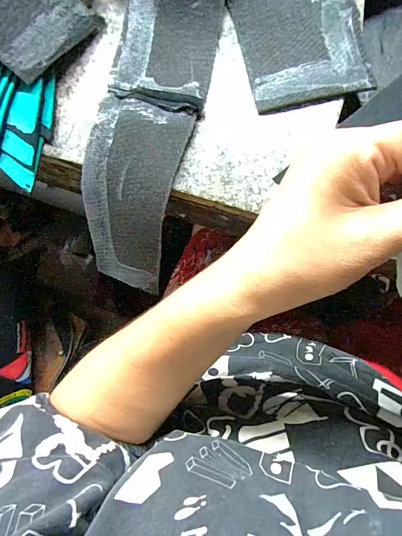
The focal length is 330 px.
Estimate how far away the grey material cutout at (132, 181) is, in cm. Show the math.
Opposite edges: (149, 104), (110, 277)
Actual size ≈ 14.6 cm
Size in pixels = sqrt((149 - 110)^2 + (277 - 104)^2) = 177 px
Distance = focal length * actual size / size in pixels = 330 * 14.6 / 177 = 27.2 cm
